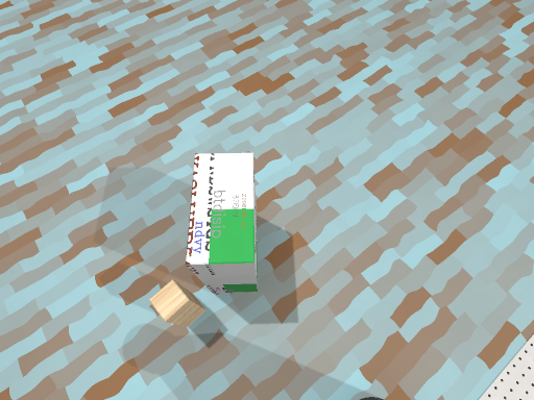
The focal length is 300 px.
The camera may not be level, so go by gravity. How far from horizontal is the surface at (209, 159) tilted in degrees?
1
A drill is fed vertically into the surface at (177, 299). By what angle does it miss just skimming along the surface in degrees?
89
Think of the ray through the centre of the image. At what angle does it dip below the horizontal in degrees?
65
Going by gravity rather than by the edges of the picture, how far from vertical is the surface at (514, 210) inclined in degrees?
90
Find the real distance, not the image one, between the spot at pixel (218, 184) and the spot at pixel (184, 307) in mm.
94
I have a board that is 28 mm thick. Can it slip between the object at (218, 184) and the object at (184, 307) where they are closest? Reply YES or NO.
NO
